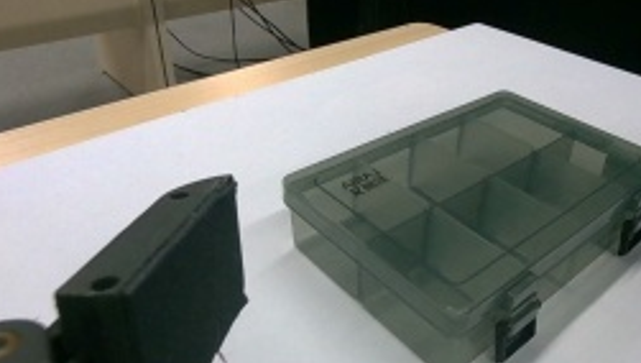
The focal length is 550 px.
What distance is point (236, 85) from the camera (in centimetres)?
57.5

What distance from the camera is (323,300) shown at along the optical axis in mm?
294

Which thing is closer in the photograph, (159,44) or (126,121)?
(126,121)

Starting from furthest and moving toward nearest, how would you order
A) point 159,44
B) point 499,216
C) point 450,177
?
point 159,44, point 450,177, point 499,216

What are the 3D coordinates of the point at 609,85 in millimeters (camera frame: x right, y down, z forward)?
(291, -97, 519)

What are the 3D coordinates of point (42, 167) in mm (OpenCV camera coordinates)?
(-188, -10, 411)

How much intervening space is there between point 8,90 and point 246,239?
2155 millimetres

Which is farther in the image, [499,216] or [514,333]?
[499,216]

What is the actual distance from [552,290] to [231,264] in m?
0.238

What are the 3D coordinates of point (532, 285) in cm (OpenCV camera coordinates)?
(9.7, 4.8, 24.4)

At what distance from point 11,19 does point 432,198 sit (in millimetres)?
1545

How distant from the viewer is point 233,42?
7.612 feet

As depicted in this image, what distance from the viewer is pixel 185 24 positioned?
7.455ft

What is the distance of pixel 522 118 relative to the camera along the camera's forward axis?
378mm

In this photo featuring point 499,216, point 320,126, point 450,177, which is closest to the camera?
point 499,216

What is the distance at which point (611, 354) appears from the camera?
25.3 cm

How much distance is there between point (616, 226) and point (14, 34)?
5.440ft

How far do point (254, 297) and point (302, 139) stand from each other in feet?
0.561

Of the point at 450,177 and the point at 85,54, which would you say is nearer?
the point at 450,177

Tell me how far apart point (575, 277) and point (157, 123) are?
335 mm

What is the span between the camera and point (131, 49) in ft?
6.427

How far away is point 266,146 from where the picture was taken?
43.0 centimetres

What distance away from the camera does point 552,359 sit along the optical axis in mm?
253
